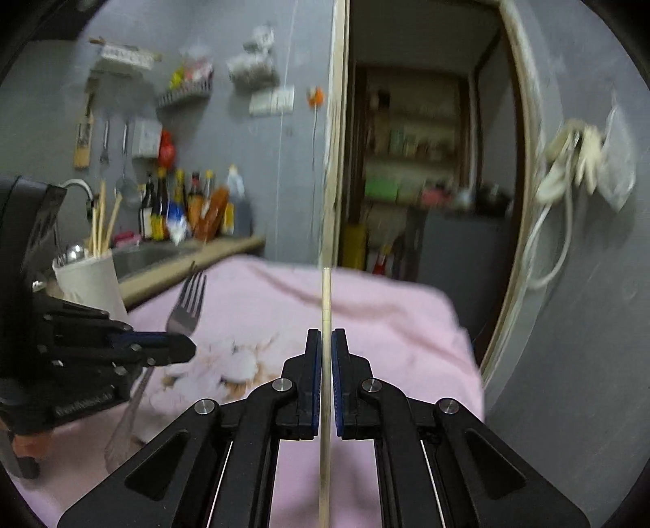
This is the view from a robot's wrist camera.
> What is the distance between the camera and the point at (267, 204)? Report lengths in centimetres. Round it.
85 centimeters
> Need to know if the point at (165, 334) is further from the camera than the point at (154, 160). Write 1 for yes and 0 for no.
0
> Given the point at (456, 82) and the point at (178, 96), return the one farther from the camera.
the point at (456, 82)
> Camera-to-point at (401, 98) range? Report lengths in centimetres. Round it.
166 centimeters
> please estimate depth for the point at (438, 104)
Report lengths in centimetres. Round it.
158 centimeters
